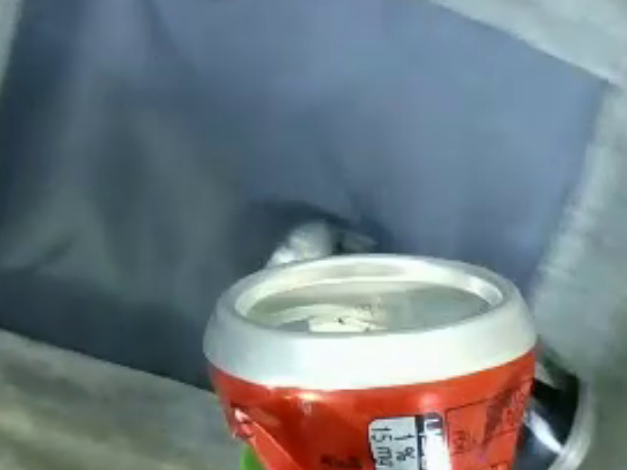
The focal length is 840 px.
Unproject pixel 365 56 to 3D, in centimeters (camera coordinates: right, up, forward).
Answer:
(1.7, 6.1, 27.8)

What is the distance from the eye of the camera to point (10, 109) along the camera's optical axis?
0.905ft

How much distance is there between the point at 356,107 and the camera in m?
0.283

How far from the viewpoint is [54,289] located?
295 millimetres

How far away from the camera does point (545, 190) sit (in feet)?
0.964

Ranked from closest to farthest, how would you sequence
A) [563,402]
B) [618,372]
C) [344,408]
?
[344,408], [563,402], [618,372]

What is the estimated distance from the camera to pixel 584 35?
0.276 meters

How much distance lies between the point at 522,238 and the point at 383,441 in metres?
0.202

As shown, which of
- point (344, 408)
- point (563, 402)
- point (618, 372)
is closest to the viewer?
point (344, 408)

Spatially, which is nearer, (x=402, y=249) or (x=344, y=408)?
(x=344, y=408)

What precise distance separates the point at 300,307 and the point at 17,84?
190 mm

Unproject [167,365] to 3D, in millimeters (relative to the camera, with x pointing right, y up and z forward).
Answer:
(-54, -48, 305)

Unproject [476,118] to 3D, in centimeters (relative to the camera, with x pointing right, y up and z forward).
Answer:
(5.6, 4.1, 28.6)

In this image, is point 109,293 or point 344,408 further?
point 109,293

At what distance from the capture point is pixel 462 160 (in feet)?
0.951

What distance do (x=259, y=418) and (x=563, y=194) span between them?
209 mm

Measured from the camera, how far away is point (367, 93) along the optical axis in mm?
282

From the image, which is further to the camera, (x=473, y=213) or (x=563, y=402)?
(x=473, y=213)

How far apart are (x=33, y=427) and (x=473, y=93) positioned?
19.9 cm

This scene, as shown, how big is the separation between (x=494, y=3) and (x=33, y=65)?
0.519 feet

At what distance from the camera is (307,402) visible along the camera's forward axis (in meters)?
0.109

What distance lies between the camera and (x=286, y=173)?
28.8 centimetres

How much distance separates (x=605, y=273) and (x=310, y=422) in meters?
0.217
